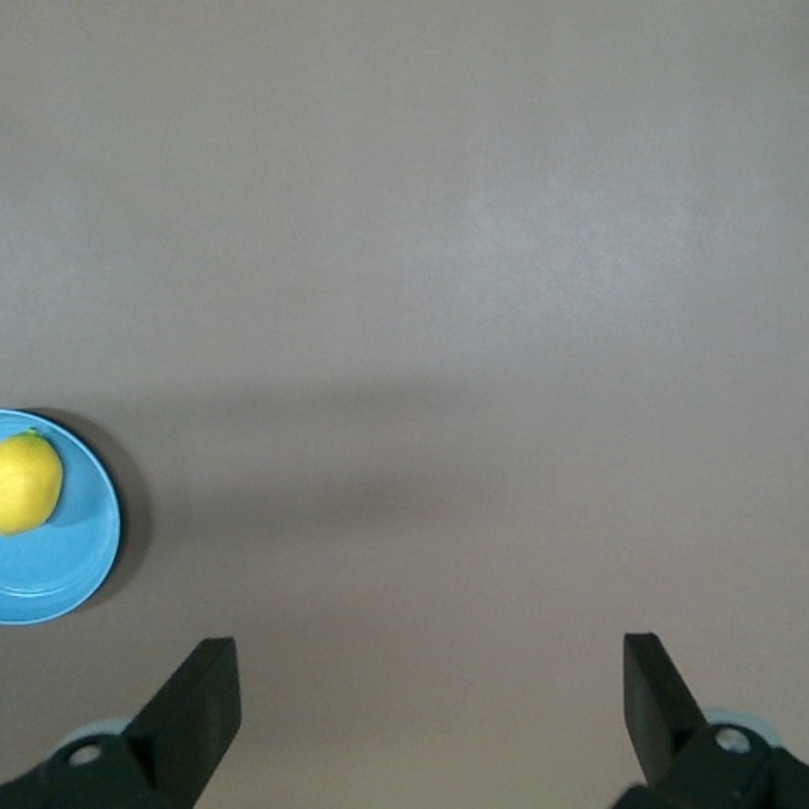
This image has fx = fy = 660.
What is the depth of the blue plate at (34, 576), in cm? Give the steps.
True span ≈ 19.4 cm
Edges: (25, 413), (25, 623)
Span in the image = 623 - 413 = 210 px
Distance = focal length × true span / span in the image = 660 × 19.4 / 210 = 61.0 cm
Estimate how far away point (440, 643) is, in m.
0.630
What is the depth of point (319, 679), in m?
0.632
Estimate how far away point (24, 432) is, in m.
0.572
